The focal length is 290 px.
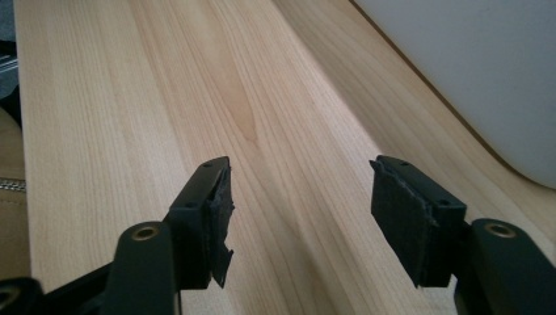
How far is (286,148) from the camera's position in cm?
14.8

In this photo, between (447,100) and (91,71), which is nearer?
(447,100)

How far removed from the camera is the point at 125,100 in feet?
0.562

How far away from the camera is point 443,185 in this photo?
0.133 meters

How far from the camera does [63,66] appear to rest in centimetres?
18.8

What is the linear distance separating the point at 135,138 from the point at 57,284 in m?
0.078

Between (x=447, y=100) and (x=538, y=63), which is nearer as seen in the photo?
(x=538, y=63)

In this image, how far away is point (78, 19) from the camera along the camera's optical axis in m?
0.207

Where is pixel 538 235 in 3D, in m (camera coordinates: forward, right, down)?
(0.121, 0.111, 0.033)

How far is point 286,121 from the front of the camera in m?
0.155

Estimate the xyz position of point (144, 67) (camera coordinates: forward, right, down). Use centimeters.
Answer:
(18.1, -8.5, -5.7)

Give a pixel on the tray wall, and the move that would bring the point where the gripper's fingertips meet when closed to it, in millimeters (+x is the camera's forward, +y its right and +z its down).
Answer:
(487, 72), offset (4, 78, -41)

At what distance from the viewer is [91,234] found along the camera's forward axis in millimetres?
138

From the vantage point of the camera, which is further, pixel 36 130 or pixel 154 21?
pixel 154 21

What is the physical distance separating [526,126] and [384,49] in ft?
0.282

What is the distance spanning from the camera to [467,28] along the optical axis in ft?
0.377

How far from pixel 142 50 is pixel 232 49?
6.2 centimetres

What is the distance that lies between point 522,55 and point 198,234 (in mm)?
122
